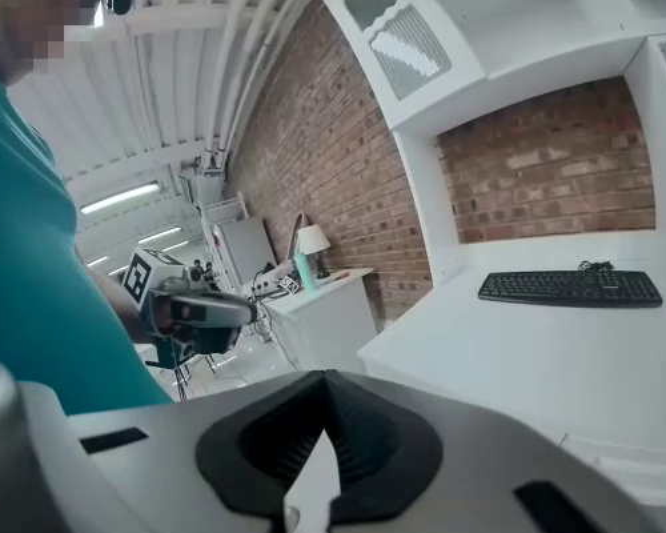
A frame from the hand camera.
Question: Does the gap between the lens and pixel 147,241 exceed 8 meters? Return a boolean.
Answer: false

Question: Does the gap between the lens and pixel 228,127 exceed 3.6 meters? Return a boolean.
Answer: false

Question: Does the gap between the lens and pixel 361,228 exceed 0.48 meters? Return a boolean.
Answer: true

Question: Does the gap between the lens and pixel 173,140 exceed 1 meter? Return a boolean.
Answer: true

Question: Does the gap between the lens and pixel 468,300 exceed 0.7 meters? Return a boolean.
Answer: false

